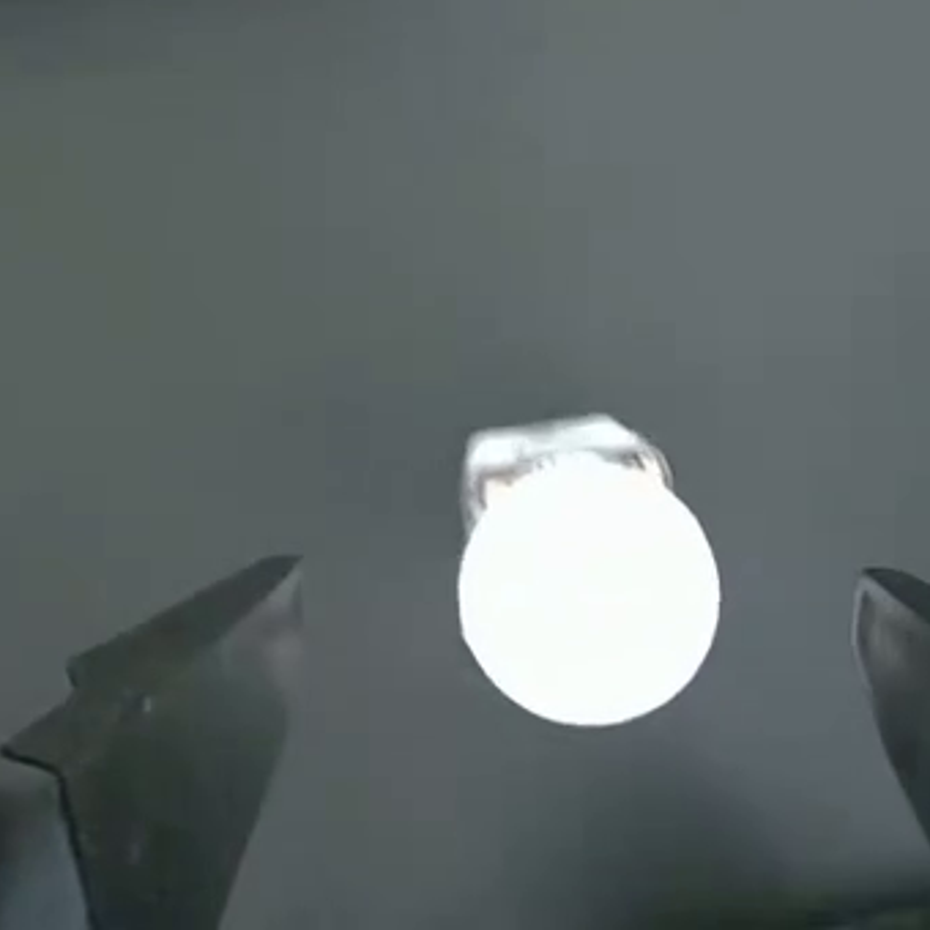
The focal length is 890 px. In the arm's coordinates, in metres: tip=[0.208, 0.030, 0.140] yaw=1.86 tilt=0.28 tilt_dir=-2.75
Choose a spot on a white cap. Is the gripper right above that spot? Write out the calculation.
White cap: pixel (589, 597)
Going straight down, the gripper lands at: (573, 531)
Gap right in the picture ≈ 0.003 m
Gap up in the picture ≈ -0.011 m
Picture right, in the arm's axes = (cos(yaw), sin(yaw)) = (cos(1.86), sin(1.86)) = (-0.285, 0.958)
Picture up, in the arm's axes = (-sin(yaw), cos(yaw)) = (-0.958, -0.285)
Move = gap right * picture right + gap up * picture up = 0.003 * (-0.285, 0.958) + (-0.011) * (-0.958, -0.285) = (0.010, 0.006) m
Target = tip + move = (0.208, 0.030) + (0.010, 0.006) = (0.218, 0.036) m
Distance to move = sqrt(0.010^2 + 0.006^2) = 0.012 m
Lined up (within 0.02 m)? 0.012 < 0.02, so yes
